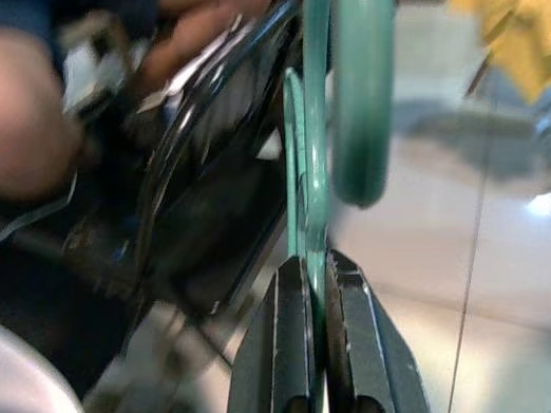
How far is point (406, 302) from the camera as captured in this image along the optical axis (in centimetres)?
90.5

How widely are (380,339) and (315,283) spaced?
0.069ft

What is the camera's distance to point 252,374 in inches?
2.76

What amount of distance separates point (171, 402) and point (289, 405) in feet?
3.035

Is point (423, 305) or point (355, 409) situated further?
point (423, 305)

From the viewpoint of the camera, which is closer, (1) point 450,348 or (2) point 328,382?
(2) point 328,382

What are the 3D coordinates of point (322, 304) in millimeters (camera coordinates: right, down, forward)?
(10, 20, 88)

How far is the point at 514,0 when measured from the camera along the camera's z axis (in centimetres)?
72.4

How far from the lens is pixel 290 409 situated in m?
0.064

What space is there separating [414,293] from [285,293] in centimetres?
89.9

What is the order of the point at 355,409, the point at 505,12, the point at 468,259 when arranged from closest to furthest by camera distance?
1. the point at 355,409
2. the point at 505,12
3. the point at 468,259

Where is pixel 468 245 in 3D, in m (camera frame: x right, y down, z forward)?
(0.445, 0.089, 0.958)

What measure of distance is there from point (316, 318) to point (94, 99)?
3.003ft

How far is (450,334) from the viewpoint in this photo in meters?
0.843

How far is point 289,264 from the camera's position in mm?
94

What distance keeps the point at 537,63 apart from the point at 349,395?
91.0 cm

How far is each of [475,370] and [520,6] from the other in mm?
662

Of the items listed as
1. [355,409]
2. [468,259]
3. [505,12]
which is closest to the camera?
[355,409]

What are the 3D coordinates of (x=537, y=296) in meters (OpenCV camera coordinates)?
(0.547, 0.186, 0.859)

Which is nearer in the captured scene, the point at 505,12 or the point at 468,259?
the point at 505,12

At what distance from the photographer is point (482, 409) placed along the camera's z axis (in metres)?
0.751

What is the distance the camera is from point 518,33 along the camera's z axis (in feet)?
2.518

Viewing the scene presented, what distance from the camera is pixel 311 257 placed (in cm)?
9.4
